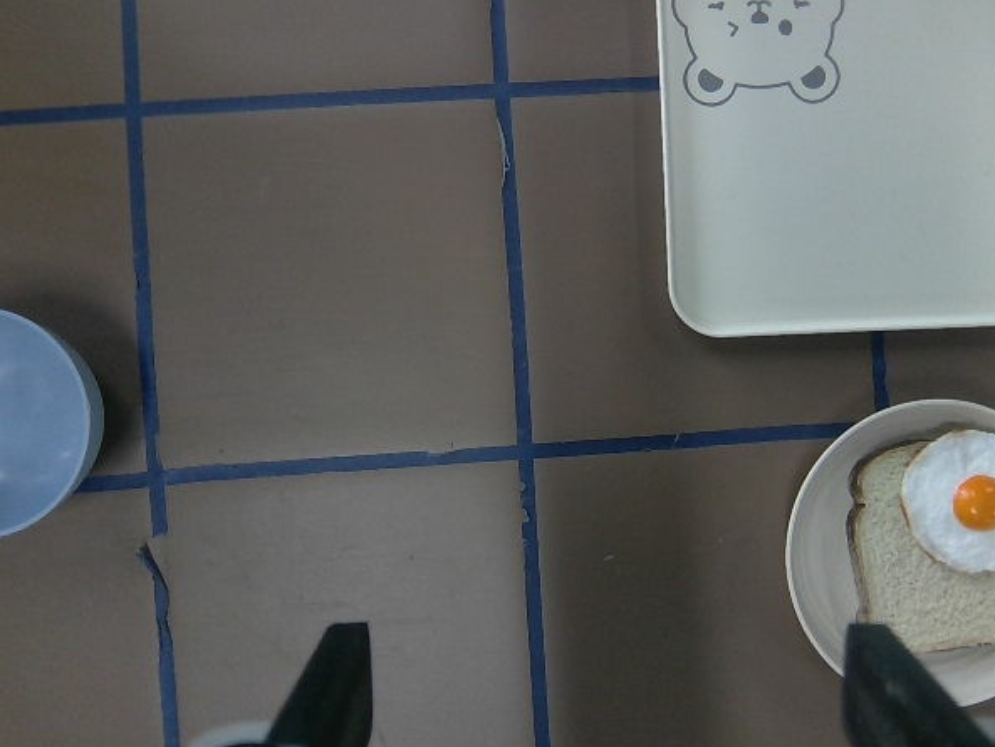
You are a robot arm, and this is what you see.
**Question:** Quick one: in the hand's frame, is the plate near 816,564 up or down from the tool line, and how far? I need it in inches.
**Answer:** 4.5 in down

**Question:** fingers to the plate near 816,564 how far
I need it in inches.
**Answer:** 15.6 in

